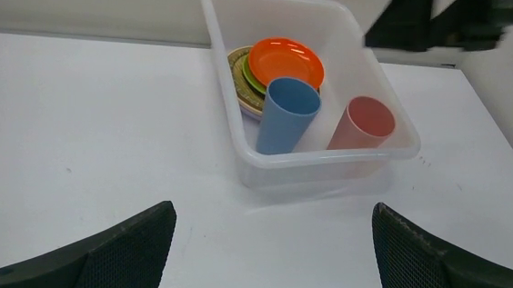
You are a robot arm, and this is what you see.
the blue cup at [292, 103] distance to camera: 55.9 cm
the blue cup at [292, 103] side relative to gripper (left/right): Right
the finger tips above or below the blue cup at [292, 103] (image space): Below
